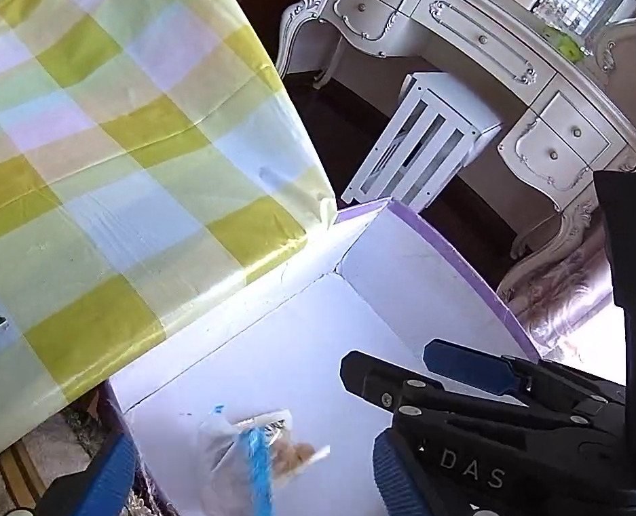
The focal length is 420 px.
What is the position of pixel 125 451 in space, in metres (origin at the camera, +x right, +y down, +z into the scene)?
(-0.050, 0.050, 0.093)

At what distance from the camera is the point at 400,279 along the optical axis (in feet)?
1.36

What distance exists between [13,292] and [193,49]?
207 millimetres

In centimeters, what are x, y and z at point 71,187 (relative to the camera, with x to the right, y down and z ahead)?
(-13.3, -4.4, 20.1)

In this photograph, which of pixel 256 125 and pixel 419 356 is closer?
pixel 256 125

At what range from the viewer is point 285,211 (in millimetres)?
262

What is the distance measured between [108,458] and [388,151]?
1.20 metres

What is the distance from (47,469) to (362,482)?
0.26m

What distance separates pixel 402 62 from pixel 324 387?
1615 millimetres

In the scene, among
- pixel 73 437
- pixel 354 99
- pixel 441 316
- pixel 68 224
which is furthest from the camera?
pixel 354 99

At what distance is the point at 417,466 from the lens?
0.294 feet

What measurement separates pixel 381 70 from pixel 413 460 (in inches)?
72.31

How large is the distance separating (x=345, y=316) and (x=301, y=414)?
122 mm

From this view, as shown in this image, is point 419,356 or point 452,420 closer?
point 452,420

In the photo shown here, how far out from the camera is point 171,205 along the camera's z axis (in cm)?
22.4

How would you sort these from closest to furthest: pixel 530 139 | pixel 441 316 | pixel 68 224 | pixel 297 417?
pixel 68 224 < pixel 297 417 < pixel 441 316 < pixel 530 139

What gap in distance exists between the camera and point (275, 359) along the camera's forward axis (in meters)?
0.35

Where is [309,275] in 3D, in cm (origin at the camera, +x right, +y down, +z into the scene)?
(-0.8, 1.6, 39.2)

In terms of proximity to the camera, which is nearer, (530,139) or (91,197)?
(91,197)

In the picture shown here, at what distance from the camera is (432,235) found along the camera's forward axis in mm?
378

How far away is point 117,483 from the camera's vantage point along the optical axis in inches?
3.28

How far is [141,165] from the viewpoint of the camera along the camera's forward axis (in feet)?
0.77

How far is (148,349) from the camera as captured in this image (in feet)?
0.58
